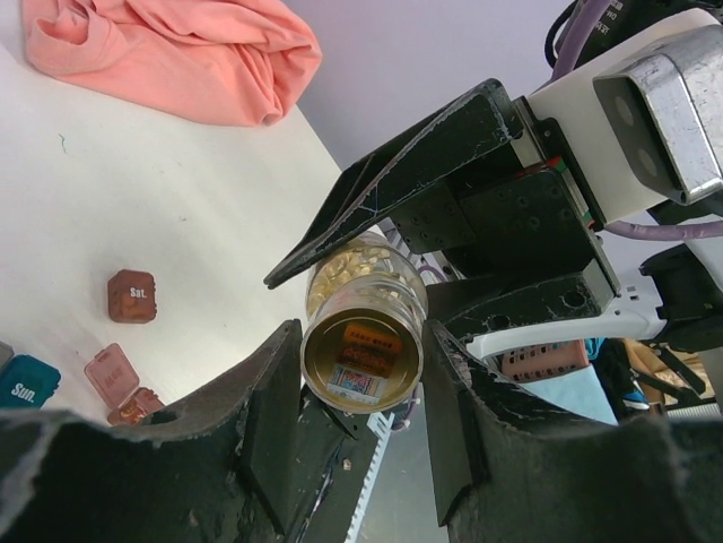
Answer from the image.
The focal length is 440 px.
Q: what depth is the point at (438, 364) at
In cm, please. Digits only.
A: 10.9
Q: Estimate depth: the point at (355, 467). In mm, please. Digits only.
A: 475
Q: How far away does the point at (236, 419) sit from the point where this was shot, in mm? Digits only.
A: 73
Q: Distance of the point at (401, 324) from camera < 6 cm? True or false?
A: false
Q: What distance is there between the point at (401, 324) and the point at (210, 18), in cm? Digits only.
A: 49.3
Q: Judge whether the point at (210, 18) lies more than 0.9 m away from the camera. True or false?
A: false
